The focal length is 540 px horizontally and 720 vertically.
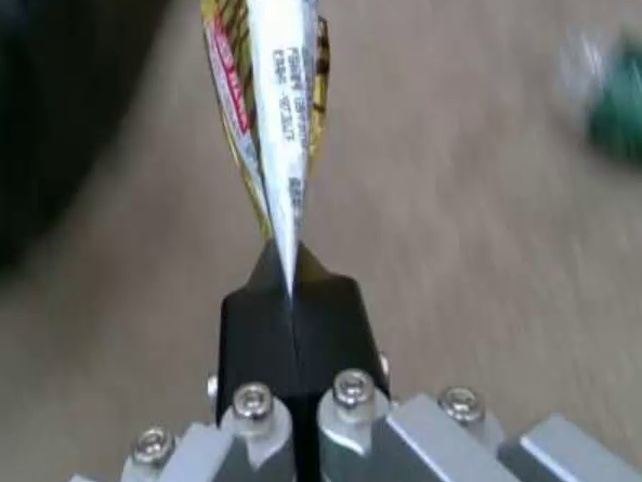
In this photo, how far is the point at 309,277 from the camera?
12.2 cm

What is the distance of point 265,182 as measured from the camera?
0.390 ft

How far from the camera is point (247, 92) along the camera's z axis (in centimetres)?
12.2

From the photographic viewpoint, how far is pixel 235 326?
0.357ft

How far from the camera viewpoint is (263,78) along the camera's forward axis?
118mm

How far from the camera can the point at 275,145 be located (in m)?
0.117
